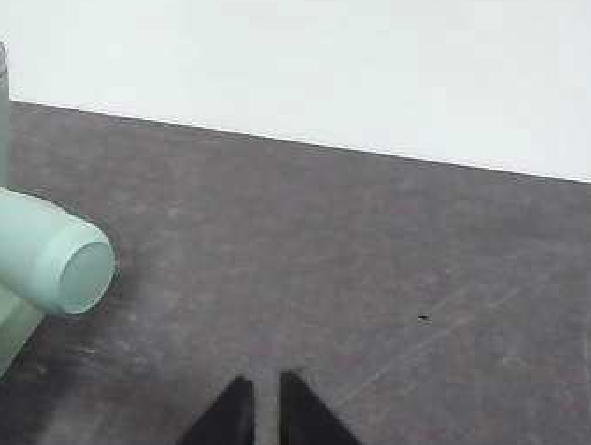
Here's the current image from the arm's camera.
distance camera the point at <433, 364>
1: 10.9 centimeters
2: 43.1 centimeters
3: 21.7 centimeters
4: 85.6 centimeters
2
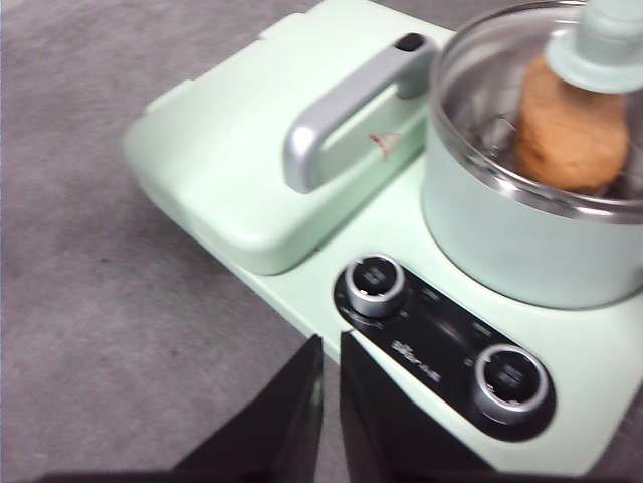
distance camera the point at <529, 78>
1: 26.2 centimeters
2: 16.6 centimeters
1
